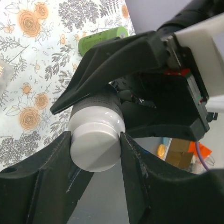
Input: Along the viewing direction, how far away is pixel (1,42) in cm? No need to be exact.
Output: 28
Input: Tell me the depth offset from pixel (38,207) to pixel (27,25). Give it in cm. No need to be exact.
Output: 25
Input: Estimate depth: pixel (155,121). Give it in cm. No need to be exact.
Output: 17
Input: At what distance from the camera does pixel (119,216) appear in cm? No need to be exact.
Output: 60
